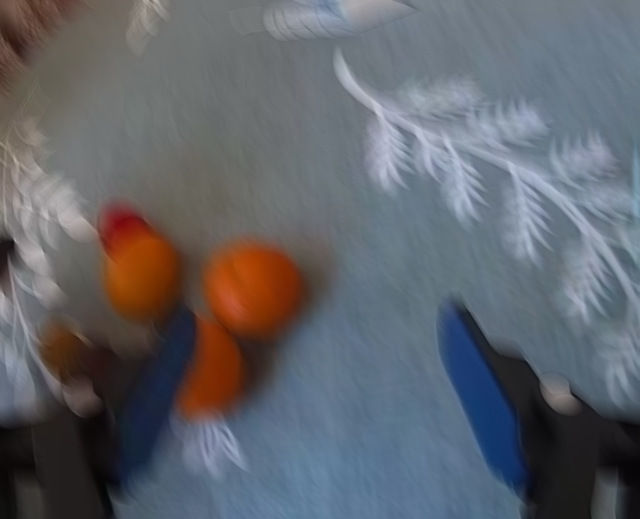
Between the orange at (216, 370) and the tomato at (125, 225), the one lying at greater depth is the tomato.
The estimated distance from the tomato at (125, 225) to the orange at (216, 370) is 10.6cm.
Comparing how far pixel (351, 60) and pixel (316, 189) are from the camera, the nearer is pixel (316, 189).
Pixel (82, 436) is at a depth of 6.7cm.
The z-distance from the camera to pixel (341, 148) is 21.8cm.
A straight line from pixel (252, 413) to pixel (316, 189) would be 11.0cm long.
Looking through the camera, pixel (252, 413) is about 16.7cm away.
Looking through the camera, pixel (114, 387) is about 8.2cm away.
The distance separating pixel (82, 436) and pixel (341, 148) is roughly 18.5cm.
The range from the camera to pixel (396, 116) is 21.7cm.
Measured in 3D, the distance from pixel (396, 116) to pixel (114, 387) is 18.9cm.
